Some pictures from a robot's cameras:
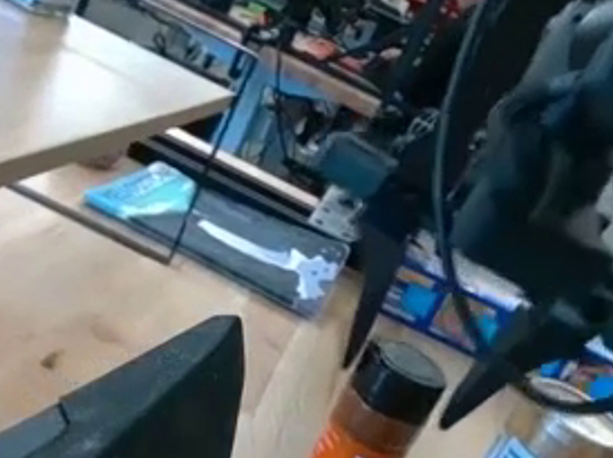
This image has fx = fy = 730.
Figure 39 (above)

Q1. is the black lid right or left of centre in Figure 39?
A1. Right.

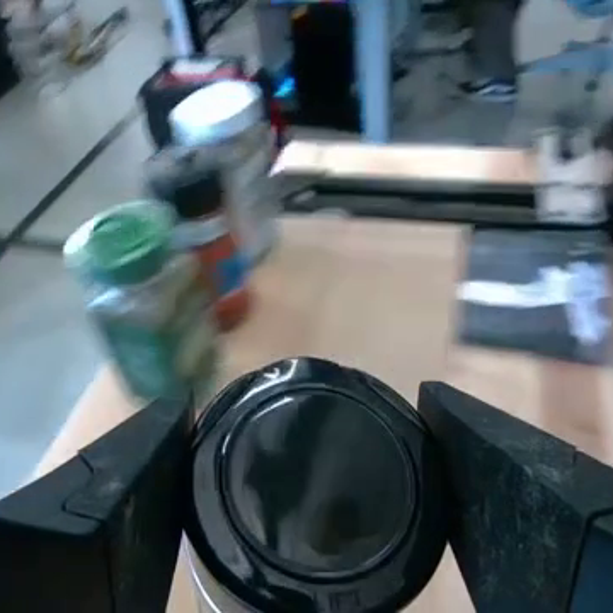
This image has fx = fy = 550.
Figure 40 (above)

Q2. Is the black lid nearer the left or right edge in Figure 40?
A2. Left.

